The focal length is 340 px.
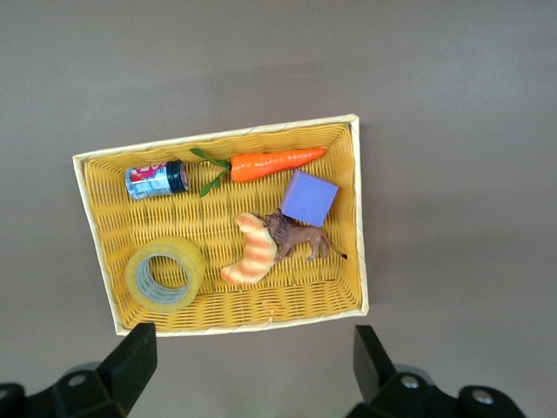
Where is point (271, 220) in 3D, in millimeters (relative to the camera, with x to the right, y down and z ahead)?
(-13, 16, 509)

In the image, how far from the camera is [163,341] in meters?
0.580

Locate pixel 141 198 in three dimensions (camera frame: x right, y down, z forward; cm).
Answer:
(-20.4, -1.7, 49.2)

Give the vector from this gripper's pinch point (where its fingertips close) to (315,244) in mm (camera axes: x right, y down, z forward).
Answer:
(63, -8, 347)

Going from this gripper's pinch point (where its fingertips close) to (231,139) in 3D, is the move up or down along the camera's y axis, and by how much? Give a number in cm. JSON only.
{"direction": "up", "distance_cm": 15.4}

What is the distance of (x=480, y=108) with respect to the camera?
50.2 centimetres

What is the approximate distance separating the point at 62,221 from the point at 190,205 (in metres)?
0.211

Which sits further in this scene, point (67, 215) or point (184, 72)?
point (67, 215)

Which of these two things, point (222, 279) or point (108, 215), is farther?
point (222, 279)

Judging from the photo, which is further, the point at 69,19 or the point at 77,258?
the point at 77,258

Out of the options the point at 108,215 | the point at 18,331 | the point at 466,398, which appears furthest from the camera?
the point at 18,331

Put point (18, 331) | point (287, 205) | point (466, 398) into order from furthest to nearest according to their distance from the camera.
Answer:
point (18, 331) > point (287, 205) > point (466, 398)

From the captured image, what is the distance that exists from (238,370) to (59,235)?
0.377 m

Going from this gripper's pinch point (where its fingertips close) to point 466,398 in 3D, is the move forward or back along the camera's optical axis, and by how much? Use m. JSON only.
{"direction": "back", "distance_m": 0.068}

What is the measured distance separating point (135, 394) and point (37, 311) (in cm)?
57.5

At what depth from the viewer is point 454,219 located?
53.5 cm

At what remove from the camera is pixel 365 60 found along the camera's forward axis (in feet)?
1.607

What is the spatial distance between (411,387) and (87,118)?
0.558 metres

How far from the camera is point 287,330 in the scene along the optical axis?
576mm

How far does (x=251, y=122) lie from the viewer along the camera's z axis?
507 mm

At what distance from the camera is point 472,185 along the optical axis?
524mm

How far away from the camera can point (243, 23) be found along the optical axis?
480 millimetres

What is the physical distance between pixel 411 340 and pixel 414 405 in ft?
1.781

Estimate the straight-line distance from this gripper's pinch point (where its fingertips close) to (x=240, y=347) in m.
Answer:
0.458

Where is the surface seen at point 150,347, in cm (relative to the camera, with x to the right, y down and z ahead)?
(-5.6, 6.0, 14.5)

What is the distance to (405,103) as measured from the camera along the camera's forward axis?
0.501 meters

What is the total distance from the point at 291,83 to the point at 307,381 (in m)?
0.503
